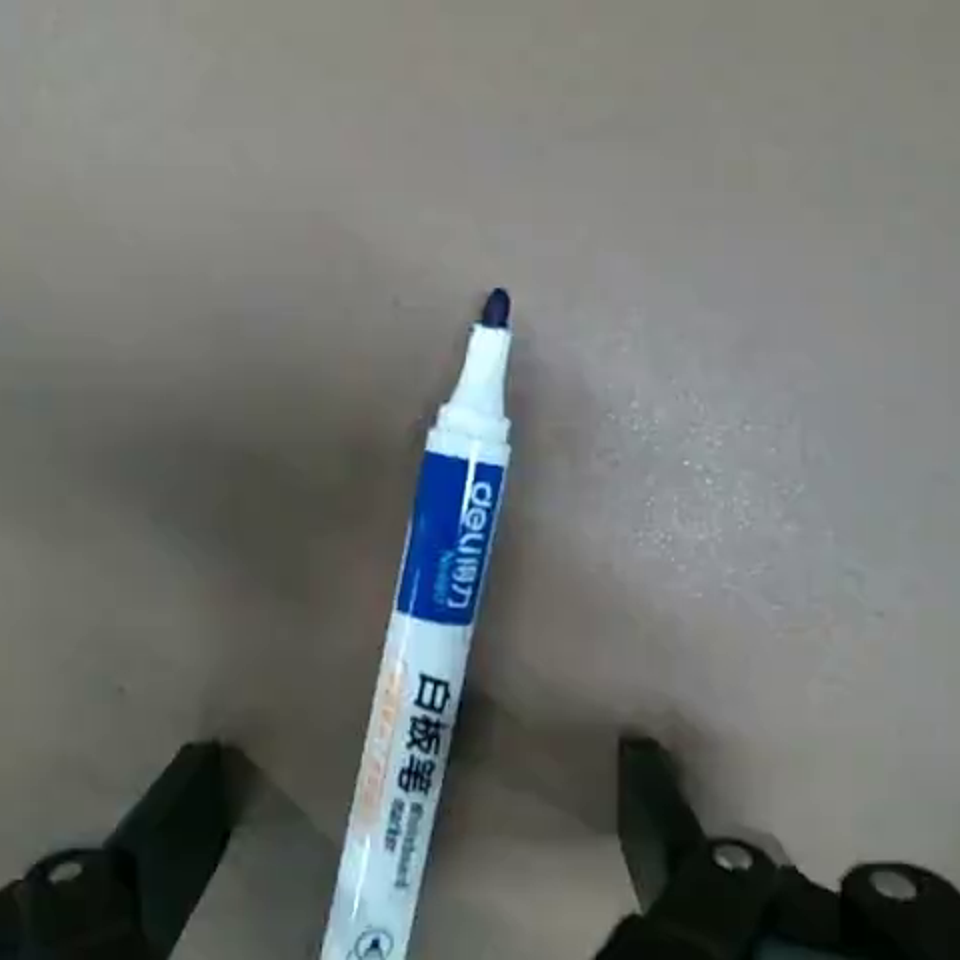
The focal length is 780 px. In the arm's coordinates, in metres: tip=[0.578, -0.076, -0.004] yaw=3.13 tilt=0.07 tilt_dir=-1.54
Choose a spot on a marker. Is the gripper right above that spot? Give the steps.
Marker: at (465, 451)
Going straight down, the gripper lands at: (428, 754)
Gap right in the picture ≈ 0.009 m
Gap up in the picture ≈ 0.061 m
Picture right, in the arm's axes = (cos(yaw), sin(yaw)) = (cos(3.13), sin(3.13)) = (-1.000, 0.012)
Picture up, in the arm's axes = (-sin(yaw), cos(yaw)) = (-0.012, -1.000)
Move = gap right × picture right + gap up × picture up = 0.009 × (-1.000, 0.012) + 0.061 × (-0.012, -1.000) = (-0.010, -0.061) m
Goal = tip + move = (0.578, -0.076) + (-0.010, -0.061) = (0.568, -0.137) m
Length of the move = √((-0.010)² + (-0.061)²) = 0.062 m
Lined up (within 0.02 m)? 0.062 ≥ 0.02, so no
